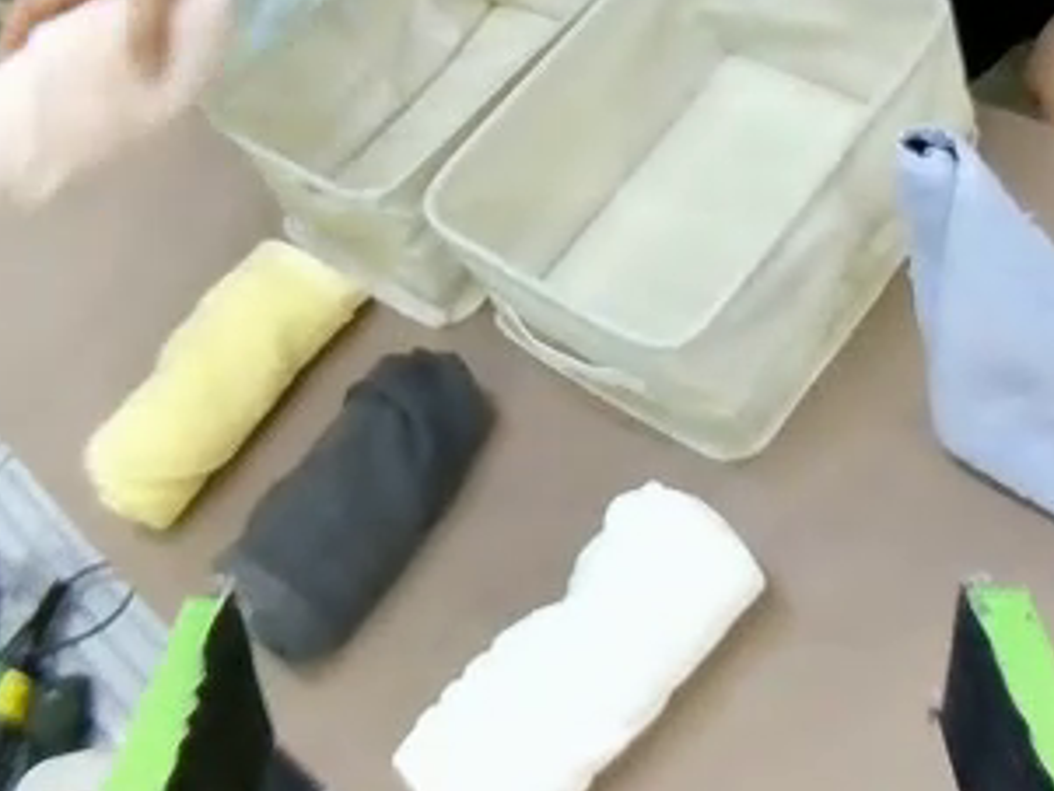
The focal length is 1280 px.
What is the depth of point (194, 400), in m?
0.819
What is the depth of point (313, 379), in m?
0.883
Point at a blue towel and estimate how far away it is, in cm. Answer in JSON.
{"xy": [1048, 393], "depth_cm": 59.6}
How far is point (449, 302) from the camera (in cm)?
85.9
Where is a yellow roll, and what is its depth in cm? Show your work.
Position in the image: (278, 306)
Opposite edges: (169, 342), (262, 421)
Size in the image = √((262 − 169)² + (421 − 342)²) = 122 px
True size ≈ 8.5 cm
Depth = focal length × true size ÷ size in the image = 1280 × 8.5 ÷ 122 = 89.2 cm
